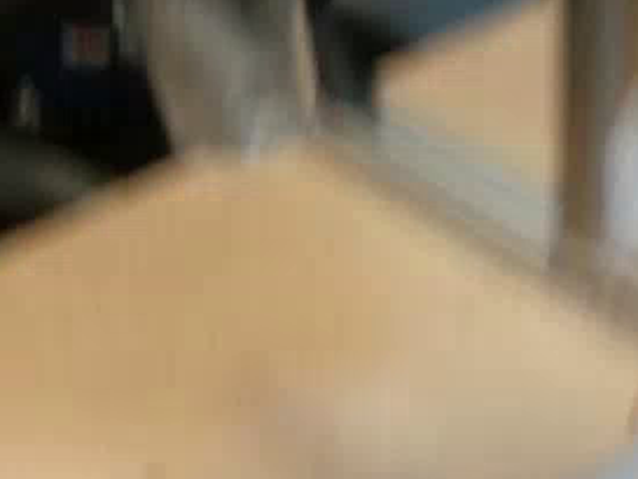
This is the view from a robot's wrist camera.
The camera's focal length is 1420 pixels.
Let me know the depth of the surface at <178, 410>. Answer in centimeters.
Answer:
53.6 centimeters or so.
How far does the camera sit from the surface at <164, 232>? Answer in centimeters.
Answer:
Its depth is about 63.0 centimeters.
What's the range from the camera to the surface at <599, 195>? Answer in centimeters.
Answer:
Roughly 21.3 centimeters.
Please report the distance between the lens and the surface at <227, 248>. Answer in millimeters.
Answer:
Roughly 616 millimeters.
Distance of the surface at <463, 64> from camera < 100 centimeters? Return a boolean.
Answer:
true
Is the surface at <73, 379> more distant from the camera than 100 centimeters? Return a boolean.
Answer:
false
